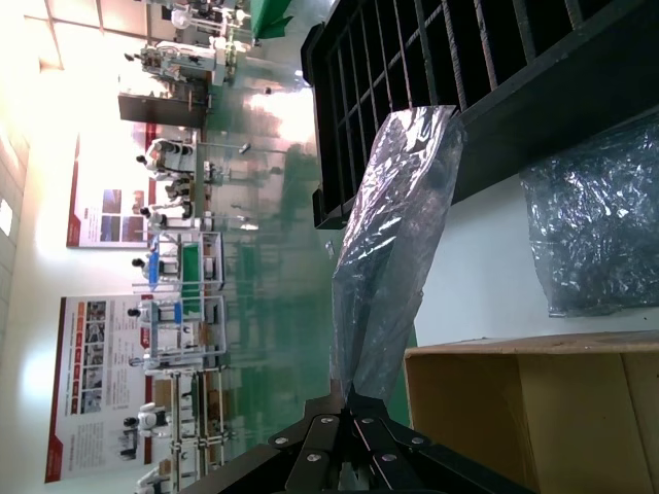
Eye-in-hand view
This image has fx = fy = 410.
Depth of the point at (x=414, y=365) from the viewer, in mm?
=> around 410 mm
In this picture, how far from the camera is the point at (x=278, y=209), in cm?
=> around 427.0 cm
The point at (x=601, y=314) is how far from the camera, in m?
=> around 0.380 m
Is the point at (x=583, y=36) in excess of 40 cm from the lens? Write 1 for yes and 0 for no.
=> 0
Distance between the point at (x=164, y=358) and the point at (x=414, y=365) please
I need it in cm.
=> around 636.6 cm
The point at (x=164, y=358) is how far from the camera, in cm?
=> around 603.4 cm
